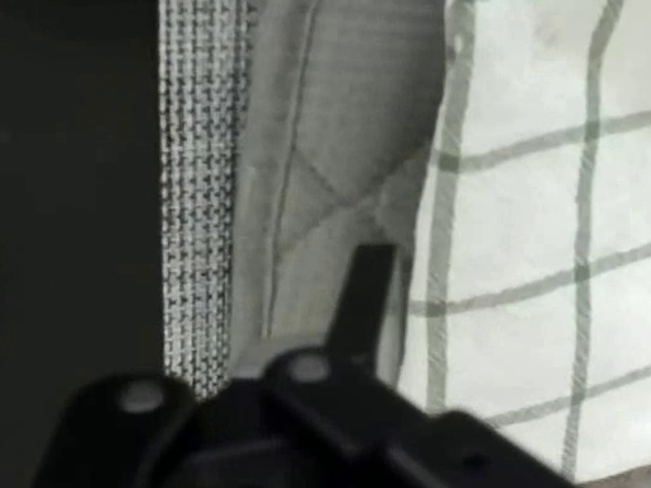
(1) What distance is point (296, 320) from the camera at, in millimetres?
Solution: The scene depth at point (296, 320) is 227 millimetres.
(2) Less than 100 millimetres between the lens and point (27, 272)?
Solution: nope
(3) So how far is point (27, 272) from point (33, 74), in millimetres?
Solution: Point (27, 272) and point (33, 74) sit about 45 millimetres from each other.
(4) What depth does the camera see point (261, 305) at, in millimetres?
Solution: Point (261, 305) lies at roughly 224 millimetres from the camera.
